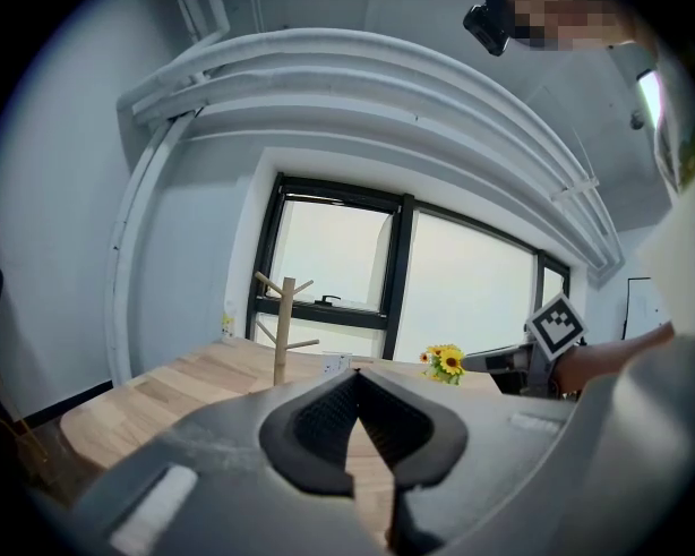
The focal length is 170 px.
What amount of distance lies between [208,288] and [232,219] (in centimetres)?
37.5

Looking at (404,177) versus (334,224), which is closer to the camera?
(404,177)

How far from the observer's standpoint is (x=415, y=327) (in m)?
1.130

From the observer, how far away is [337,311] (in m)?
1.072

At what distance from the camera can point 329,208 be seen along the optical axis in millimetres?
1152

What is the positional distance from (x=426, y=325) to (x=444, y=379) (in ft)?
2.257

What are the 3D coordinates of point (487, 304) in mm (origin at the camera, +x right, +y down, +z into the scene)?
(1171, 214, 1177)

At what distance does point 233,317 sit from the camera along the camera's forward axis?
705mm

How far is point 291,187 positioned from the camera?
1.073m

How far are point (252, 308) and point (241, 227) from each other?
507mm

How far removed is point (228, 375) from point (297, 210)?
3.488 ft

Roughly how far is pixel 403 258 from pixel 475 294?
2.385 feet

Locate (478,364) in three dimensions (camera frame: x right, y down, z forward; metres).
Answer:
(0.205, 0.135, 0.210)

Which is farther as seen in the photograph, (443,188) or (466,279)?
(466,279)

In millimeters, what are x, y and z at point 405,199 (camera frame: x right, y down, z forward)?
(402, -546, 1091)

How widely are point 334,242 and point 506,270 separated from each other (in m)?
1.539

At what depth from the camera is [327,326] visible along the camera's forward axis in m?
1.097

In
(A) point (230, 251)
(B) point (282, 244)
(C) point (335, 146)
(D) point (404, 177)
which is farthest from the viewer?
(B) point (282, 244)

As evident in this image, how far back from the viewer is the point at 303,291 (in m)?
1.134

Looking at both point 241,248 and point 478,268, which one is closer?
point 241,248

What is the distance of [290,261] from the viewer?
113.6 centimetres

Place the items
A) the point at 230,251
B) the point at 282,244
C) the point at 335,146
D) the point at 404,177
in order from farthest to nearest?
the point at 282,244 > the point at 404,177 > the point at 335,146 > the point at 230,251

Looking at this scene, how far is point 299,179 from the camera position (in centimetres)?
109.3
